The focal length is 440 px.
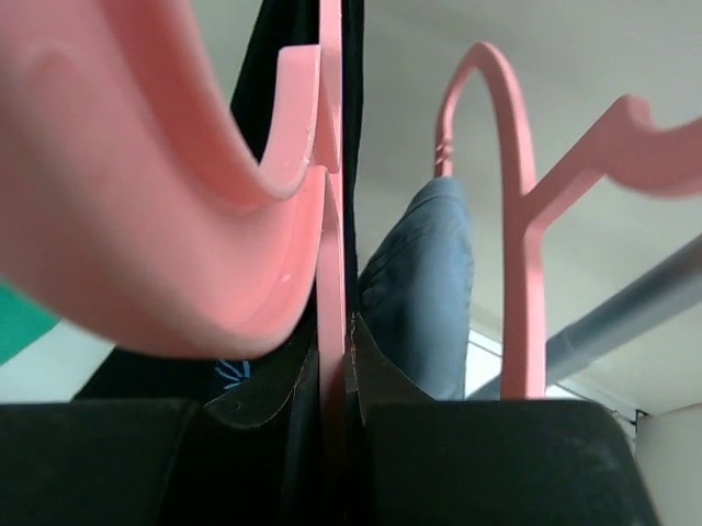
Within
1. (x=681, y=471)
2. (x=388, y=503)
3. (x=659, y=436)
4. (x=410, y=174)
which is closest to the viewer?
(x=388, y=503)

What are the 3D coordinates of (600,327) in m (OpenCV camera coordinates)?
(0.116, 0.029, 0.202)

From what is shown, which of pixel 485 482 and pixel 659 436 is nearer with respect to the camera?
pixel 485 482

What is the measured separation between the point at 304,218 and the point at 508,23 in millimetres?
377

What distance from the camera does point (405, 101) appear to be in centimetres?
47.6

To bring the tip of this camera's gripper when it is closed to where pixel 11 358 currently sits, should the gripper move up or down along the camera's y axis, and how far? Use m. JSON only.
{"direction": "down", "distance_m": 0.100}

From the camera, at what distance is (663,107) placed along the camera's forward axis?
38.8 cm

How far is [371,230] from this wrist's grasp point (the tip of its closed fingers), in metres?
0.51

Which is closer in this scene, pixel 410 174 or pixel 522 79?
pixel 522 79

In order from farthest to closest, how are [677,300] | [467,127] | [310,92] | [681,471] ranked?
[681,471] > [467,127] > [677,300] > [310,92]

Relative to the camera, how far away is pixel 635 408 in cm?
71.4

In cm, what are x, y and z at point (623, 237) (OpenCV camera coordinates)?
(30.6, -3.3, 48.6)

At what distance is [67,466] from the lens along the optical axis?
31 millimetres

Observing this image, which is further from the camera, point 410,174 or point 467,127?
point 410,174

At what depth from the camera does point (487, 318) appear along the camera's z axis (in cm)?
73.1

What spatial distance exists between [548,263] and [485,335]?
0.21 metres

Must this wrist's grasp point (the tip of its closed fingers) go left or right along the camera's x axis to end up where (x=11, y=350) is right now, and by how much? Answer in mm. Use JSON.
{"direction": "left", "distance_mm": 432}

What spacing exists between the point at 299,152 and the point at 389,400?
57 mm

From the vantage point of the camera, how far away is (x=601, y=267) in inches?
20.90

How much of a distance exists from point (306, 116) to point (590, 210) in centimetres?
46.7

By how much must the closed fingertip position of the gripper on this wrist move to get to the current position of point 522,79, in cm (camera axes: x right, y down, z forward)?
(16.9, -19.9, 26.6)

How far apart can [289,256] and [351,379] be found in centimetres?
3.1

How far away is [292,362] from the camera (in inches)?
3.88

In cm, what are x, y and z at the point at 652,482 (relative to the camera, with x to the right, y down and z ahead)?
(45.0, 32.6, 64.5)

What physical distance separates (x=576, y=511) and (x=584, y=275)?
594mm

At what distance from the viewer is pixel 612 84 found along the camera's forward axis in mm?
390

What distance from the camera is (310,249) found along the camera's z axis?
0.10 meters
